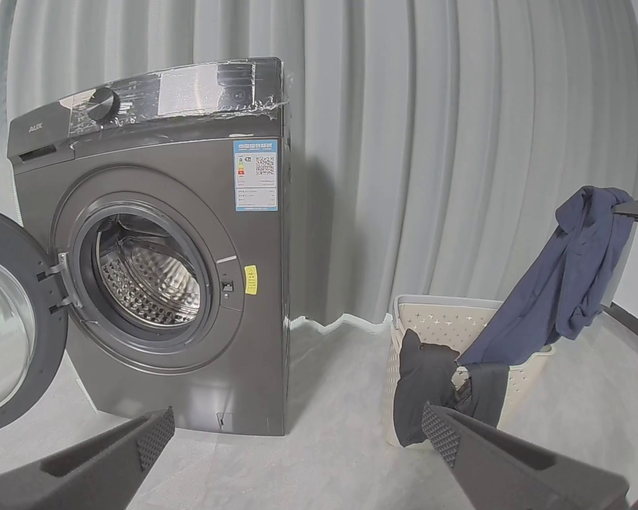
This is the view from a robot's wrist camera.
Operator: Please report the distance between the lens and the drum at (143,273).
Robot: 28.4 inches
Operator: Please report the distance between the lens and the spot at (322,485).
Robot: 19.8 inches
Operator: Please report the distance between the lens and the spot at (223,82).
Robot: 13.7 inches
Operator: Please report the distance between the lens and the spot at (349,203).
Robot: 40.4 inches
